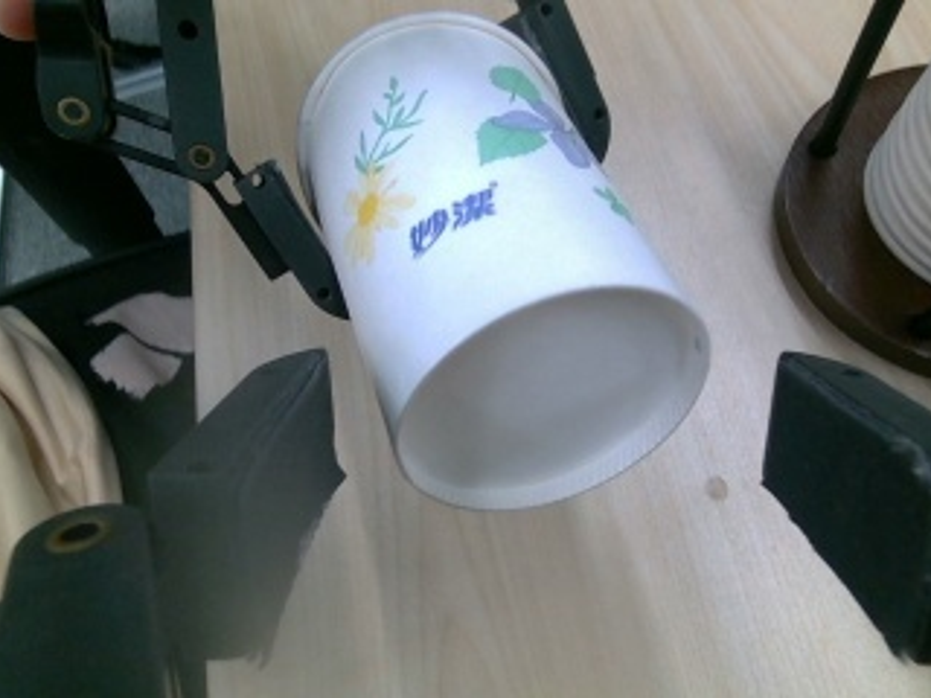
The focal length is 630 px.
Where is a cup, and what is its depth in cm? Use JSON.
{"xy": [530, 333], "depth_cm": 9.1}
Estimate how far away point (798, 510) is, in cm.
9.1
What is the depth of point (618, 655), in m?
0.165
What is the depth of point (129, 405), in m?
0.299
